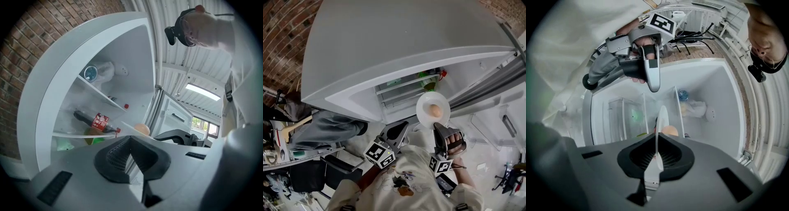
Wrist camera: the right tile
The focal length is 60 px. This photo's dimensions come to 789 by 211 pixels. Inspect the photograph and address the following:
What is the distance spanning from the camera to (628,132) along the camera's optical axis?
16.73 inches

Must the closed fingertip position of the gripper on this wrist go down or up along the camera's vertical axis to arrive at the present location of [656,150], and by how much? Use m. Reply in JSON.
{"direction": "down", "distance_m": 0.031}

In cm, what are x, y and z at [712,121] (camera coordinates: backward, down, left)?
(-30.7, 10.7, -34.6)

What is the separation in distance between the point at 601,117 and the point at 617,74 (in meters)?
0.349

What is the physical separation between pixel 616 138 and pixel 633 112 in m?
0.240

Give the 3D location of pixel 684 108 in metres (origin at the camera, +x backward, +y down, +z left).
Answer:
(-0.423, 0.028, -0.194)

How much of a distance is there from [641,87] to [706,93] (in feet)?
1.357

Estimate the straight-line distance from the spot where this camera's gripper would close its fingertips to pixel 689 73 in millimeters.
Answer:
277

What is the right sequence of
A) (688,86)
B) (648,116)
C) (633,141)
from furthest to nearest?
(648,116) > (688,86) > (633,141)

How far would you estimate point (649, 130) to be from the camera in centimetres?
60.8

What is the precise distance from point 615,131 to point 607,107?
0.619 ft

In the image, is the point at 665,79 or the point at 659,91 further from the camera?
the point at 659,91

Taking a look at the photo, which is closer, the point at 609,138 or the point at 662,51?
the point at 609,138

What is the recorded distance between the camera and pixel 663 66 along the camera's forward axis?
22.1 cm

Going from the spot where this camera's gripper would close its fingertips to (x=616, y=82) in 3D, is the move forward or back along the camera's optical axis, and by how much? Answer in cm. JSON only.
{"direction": "forward", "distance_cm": 15.8}

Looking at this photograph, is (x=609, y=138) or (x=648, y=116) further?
(x=648, y=116)

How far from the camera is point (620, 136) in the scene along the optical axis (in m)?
0.359

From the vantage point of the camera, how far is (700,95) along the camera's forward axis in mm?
430

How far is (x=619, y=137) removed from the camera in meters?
0.362

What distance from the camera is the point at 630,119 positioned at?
50.0cm

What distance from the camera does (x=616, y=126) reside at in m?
0.375

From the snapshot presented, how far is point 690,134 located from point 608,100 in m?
0.765

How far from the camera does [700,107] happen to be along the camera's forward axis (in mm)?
360

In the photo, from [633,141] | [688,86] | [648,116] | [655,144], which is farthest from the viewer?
[648,116]

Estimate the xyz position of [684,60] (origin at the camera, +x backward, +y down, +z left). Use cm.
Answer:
(-20.6, -17.5, -10.8)

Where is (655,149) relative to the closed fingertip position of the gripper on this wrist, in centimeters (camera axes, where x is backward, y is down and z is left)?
(0.7, 3.0, -0.3)

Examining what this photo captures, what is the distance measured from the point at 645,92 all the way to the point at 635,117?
24.5cm
